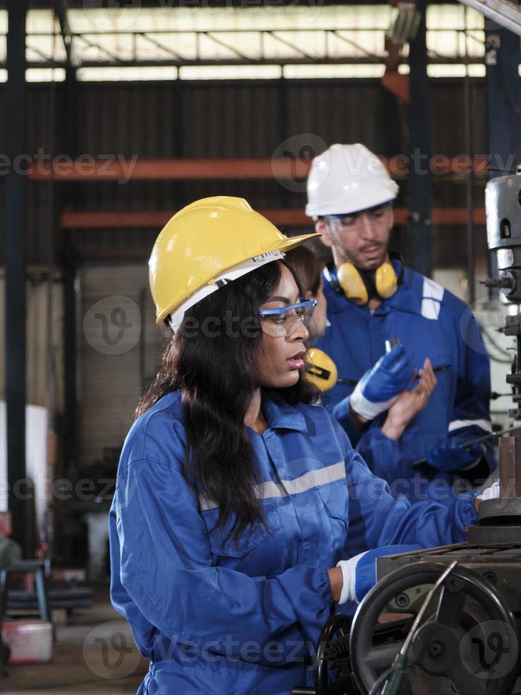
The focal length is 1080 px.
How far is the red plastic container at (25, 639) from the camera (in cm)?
576.2
